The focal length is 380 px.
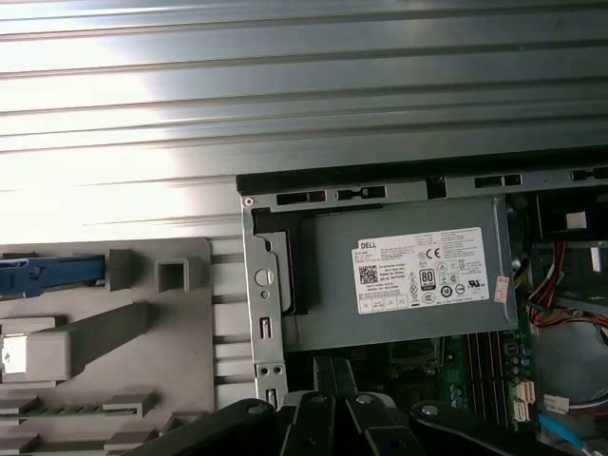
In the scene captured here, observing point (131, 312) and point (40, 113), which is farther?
point (40, 113)

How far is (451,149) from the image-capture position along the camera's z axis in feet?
1.250

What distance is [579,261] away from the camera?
370 mm

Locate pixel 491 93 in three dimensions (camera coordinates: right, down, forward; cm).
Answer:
(19.4, -14.3, 38.4)

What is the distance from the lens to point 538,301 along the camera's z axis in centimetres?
32.4

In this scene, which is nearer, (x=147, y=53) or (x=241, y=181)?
(x=241, y=181)

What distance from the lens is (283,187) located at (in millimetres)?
209

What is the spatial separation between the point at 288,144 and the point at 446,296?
0.743 feet

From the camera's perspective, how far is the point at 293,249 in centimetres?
20.6

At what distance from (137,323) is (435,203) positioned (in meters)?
0.280

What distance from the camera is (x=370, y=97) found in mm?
382

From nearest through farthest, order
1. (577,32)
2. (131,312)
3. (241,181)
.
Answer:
(241,181) < (131,312) < (577,32)

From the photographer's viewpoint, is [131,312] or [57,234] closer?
[131,312]

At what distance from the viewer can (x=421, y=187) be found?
0.211 meters

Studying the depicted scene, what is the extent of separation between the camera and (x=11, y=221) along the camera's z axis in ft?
1.220

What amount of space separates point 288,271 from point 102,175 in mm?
270

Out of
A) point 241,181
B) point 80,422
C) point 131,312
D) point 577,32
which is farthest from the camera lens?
point 577,32

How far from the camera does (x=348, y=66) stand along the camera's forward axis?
0.382m

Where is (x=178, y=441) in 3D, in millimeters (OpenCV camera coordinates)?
(-30, 50, 89)

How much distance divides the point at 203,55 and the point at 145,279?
9.17 inches

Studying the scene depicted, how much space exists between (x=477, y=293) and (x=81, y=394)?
369 millimetres

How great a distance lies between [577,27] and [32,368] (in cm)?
56.5

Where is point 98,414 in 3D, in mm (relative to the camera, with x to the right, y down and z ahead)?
(-186, 165, 337)
